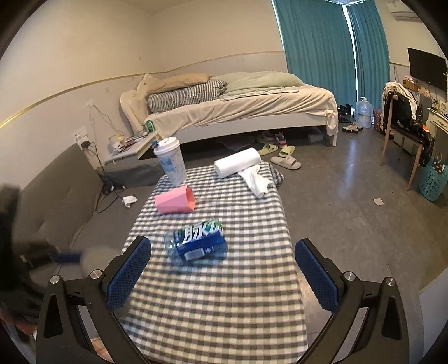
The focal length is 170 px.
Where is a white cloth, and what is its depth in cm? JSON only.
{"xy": [256, 182], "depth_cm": 44.0}
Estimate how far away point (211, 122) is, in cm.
154.5
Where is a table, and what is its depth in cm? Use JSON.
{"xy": [224, 307], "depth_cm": 23.2}
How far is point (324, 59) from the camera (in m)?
2.112
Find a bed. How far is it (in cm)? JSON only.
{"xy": [237, 112], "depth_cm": 147.2}
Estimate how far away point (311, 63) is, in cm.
222.2
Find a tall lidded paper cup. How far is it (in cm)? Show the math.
Pixel: (171, 161)
Endpoints: (160, 164), (183, 159)
Size in the image = √((183 − 160)² + (164 − 159)²) = 24 px
Physical size ≈ 7.4 cm
Depth = focal length × physical size / size in the image = 170 × 7.4 / 24 = 52.4 cm
